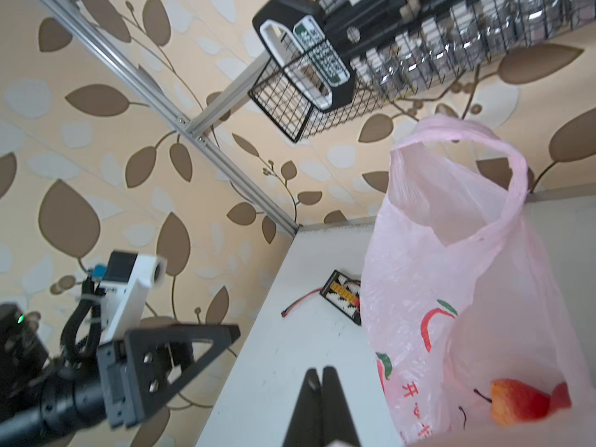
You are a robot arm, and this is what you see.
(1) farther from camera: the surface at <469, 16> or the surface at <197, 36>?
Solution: surface at <197, 36>
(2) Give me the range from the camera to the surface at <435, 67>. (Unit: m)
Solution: 0.245
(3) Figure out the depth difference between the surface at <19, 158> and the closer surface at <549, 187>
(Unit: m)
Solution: 0.145
